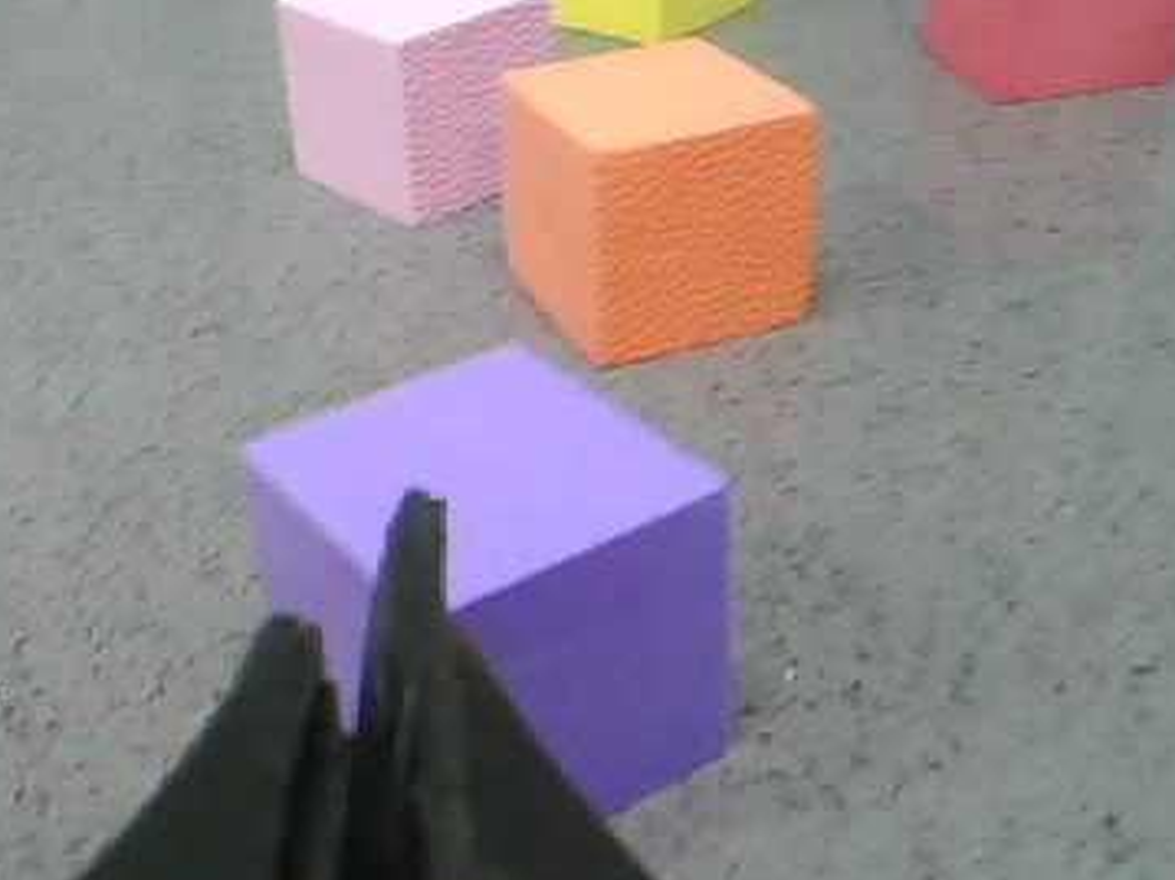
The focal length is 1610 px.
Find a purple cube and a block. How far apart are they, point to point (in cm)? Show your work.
Purple cube: at (585, 523), depth ≈ 25.1 cm
Block: at (402, 47), depth ≈ 45.7 cm
Offset in the image plane ≈ 11.8 cm
Depth offset = 45.7 − 25.1 = 20.6 cm
Total distance = √(offset in the image plane² + depth offset²) = √(11.8² + 20.6²) = 23.7 cm
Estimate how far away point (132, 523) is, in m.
0.363
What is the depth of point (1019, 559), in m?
0.328
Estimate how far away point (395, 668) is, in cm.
10.9
